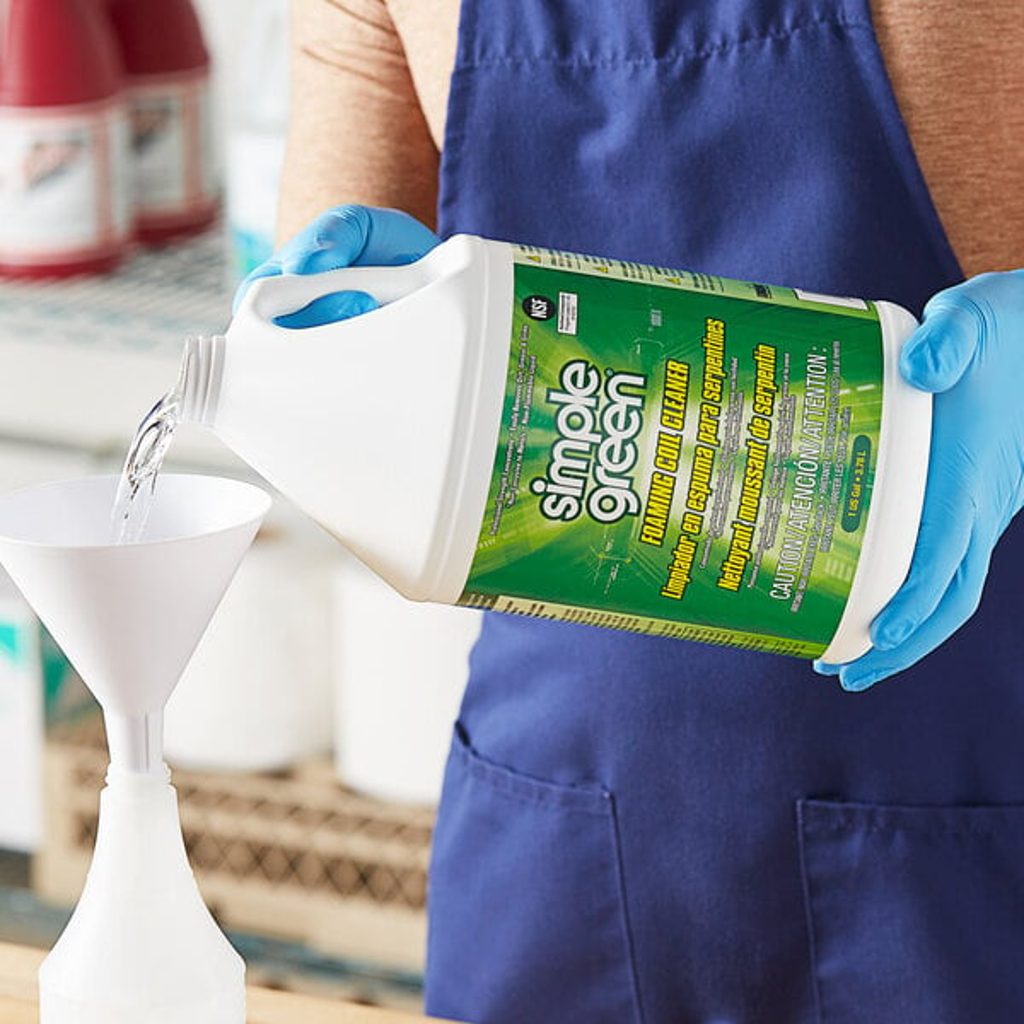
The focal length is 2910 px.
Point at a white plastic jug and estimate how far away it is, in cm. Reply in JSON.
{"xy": [589, 441], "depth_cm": 110.3}
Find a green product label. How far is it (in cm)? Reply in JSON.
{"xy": [680, 453], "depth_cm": 111.7}
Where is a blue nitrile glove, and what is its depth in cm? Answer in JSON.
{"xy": [343, 251], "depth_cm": 126.2}
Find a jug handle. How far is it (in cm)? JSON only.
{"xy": [331, 282], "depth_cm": 111.1}
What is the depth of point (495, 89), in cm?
133.9
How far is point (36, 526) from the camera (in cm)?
109.4
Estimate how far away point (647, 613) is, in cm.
115.0
